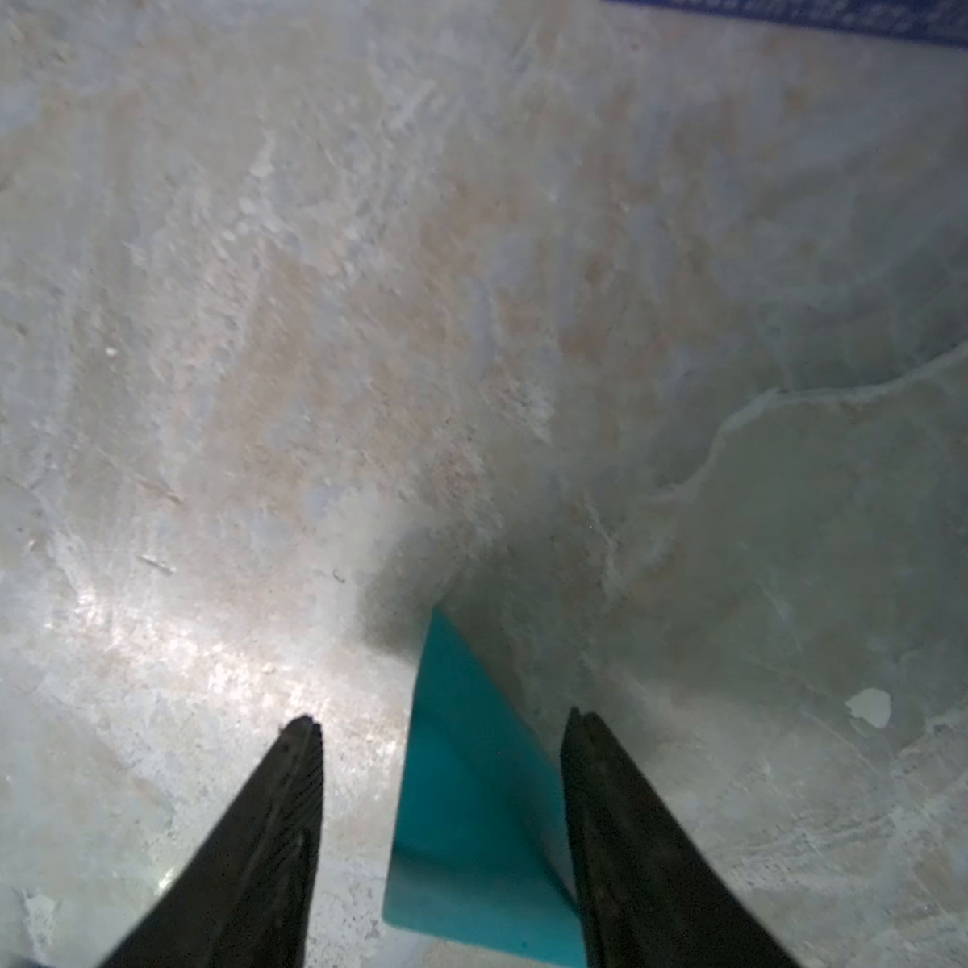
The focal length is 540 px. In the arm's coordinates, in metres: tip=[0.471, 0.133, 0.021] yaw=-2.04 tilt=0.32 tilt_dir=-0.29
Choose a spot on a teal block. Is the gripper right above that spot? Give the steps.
Teal block: at (479, 878)
Going straight down, the gripper lands at: (435, 789)
Gap right in the picture ~ 0.008 m
Gap up in the picture ~ -0.006 m
Picture right, in the arm's axes = (cos(yaw), sin(yaw)) = (cos(-2.04), sin(-2.04)) = (-0.452, -0.892)
Picture up, in the arm's axes = (-sin(yaw), cos(yaw)) = (0.892, -0.452)
Move = gap right * picture right + gap up * picture up = 0.008 * (-0.452, -0.892) + (-0.006) * (0.892, -0.452) = (-0.009, -0.004) m
Goal = tip + move = (0.471, 0.133) + (-0.009, -0.004) = (0.462, 0.129) m
Length of the move = sqrt((-0.009)**2 + (-0.004)**2) = 0.010 m
Lined up (within 0.02 m)? 0.010 < 0.02, so yes
